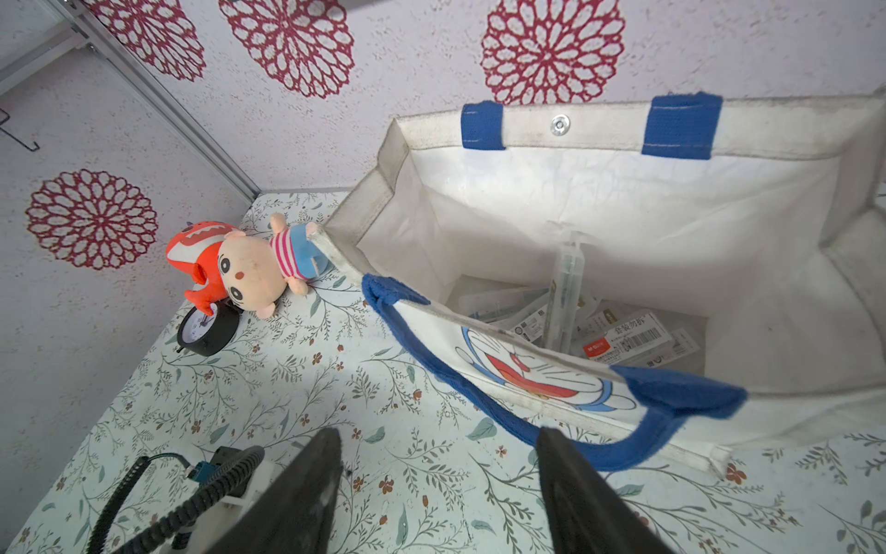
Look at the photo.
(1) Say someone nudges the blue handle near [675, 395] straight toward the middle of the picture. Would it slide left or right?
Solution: left
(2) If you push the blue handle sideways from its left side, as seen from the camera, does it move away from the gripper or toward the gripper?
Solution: away from the gripper
